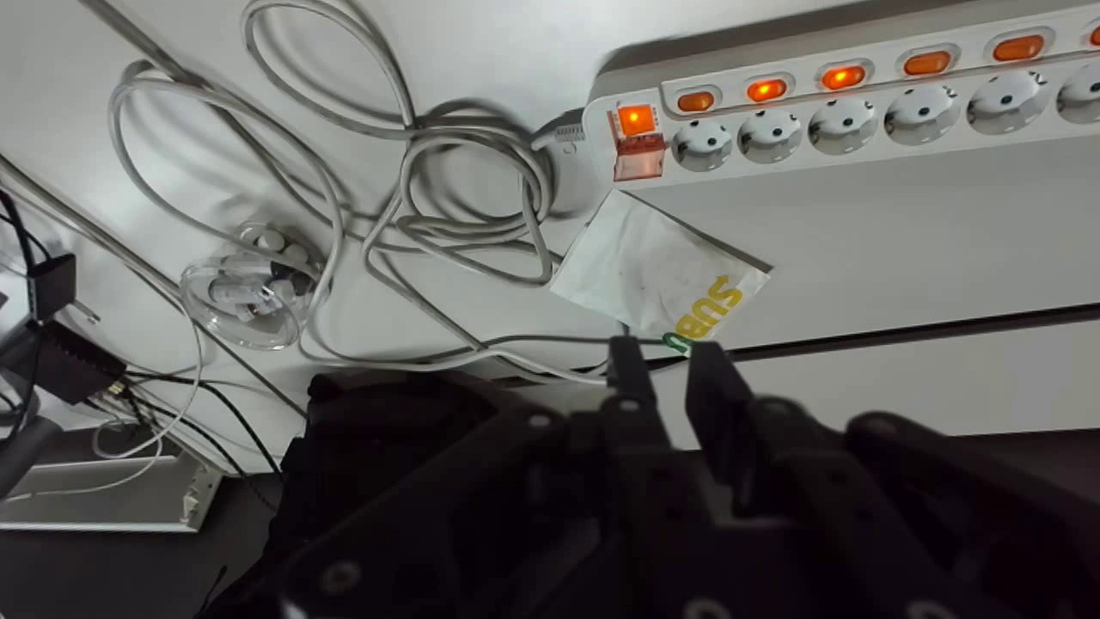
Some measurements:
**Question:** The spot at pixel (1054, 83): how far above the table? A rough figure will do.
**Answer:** 0.04 metres

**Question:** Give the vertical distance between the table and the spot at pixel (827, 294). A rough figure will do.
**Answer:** 0.00 metres

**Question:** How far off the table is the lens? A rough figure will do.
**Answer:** 0.41 metres

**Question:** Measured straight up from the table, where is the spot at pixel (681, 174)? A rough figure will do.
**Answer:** 0.04 metres

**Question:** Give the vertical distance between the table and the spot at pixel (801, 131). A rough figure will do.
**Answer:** 0.04 metres

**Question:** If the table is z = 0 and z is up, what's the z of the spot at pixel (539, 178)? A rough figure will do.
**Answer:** 0.02 metres

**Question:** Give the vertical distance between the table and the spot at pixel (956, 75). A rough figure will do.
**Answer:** 0.04 metres

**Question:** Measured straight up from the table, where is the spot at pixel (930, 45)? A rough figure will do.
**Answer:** 0.04 metres

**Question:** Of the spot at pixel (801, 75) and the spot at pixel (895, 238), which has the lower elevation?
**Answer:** the spot at pixel (895, 238)

